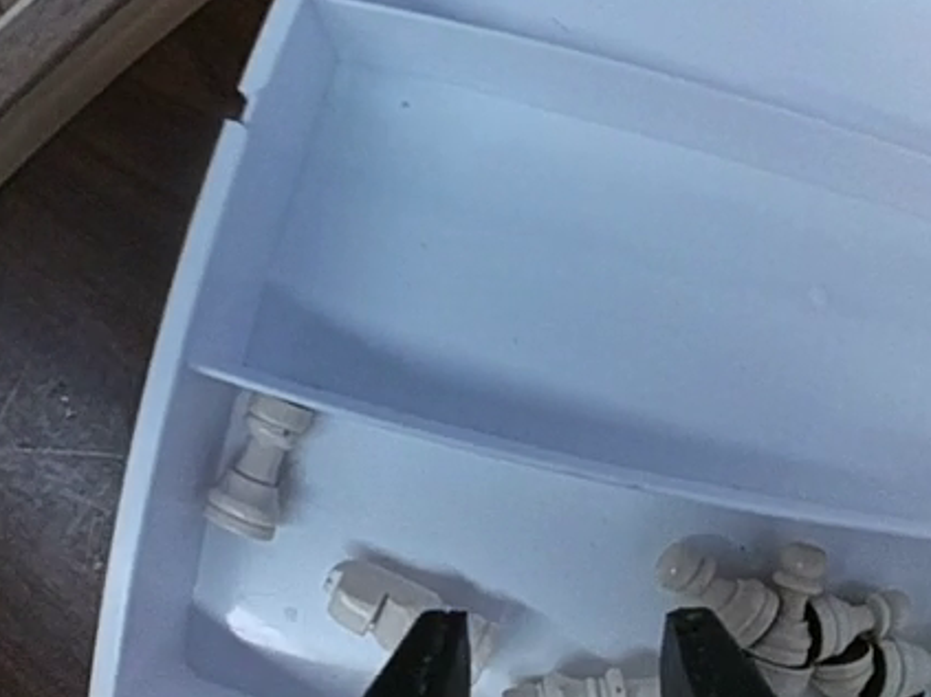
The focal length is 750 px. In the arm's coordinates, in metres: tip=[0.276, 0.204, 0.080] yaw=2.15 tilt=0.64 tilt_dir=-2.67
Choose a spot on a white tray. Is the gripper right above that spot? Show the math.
White tray: pixel (731, 144)
Going straight down, the gripper lands at: (543, 558)
Offset right in the picture: about 0.045 m
Offset up in the picture: about 0.094 m
Picture right, in the arm's axes = (cos(yaw), sin(yaw)) = (cos(2.15), sin(2.15)) = (-0.547, 0.837)
Picture up, in the arm's axes = (-sin(yaw), cos(yaw)) = (-0.837, -0.547)
Move = offset right * picture right + offset up * picture up = 0.045 * (-0.547, 0.837) + 0.094 * (-0.837, -0.547) = (-0.103, -0.014) m
Target = tip + move = (0.276, 0.204) + (-0.103, -0.014) = (0.173, 0.190) m
Length of the move = sqrt((-0.103)^2 + (-0.014)^2) = 0.104 m
Lined up (within 0.02 m)? 0.104 >= 0.02, so no
